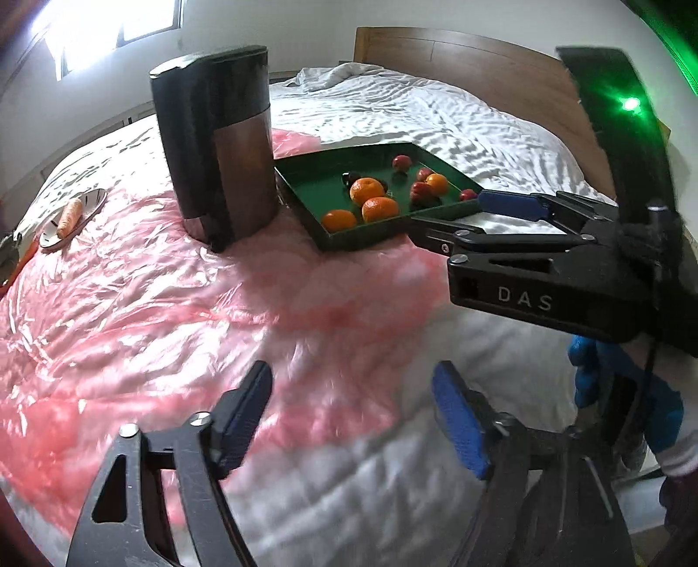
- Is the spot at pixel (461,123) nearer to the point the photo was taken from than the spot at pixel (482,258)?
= no
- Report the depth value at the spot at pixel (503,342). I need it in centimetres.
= 19
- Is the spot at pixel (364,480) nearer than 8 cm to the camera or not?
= no
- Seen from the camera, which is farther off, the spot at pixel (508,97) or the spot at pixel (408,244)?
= spot at pixel (508,97)
